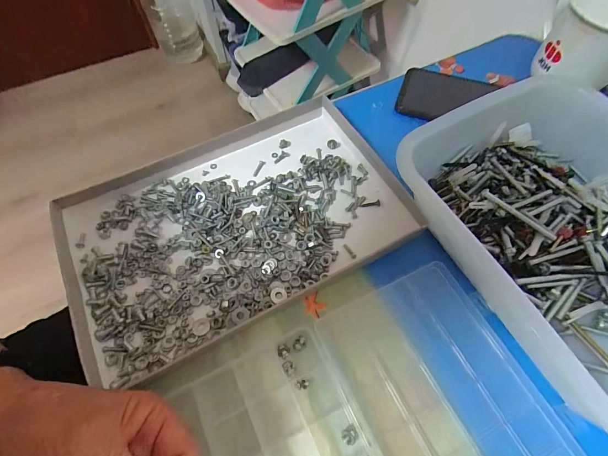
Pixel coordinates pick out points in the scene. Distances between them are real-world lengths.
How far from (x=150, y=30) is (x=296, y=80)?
30.70 inches

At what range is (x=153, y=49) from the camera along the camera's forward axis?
1.183 metres

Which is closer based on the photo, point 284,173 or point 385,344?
point 385,344

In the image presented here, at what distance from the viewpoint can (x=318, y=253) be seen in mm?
296

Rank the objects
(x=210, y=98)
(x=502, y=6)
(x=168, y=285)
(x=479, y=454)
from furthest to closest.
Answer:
(x=210, y=98)
(x=502, y=6)
(x=168, y=285)
(x=479, y=454)

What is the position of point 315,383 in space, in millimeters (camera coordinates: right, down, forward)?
(9, 122, 251)

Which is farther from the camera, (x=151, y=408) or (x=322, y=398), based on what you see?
(x=322, y=398)

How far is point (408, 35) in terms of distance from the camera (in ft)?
2.180

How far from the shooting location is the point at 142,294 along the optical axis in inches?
11.00

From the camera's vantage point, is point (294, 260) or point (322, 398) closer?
point (322, 398)

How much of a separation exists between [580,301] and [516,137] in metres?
0.167

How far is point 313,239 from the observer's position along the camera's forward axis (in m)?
0.299

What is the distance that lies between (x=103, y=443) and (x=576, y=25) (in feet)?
1.671

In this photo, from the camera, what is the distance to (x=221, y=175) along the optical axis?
13.25 inches

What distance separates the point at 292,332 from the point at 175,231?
0.483ft

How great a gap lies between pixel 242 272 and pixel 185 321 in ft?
0.200

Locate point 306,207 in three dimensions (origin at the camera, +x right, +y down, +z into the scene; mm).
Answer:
(2, -20, 314)

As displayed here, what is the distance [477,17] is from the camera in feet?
2.123

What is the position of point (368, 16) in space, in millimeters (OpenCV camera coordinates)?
(130, -427, 647)

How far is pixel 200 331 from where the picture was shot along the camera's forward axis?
0.872 ft

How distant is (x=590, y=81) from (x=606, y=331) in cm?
26.1

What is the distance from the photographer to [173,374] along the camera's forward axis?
0.250 m

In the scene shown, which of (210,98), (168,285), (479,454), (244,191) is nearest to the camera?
(479,454)
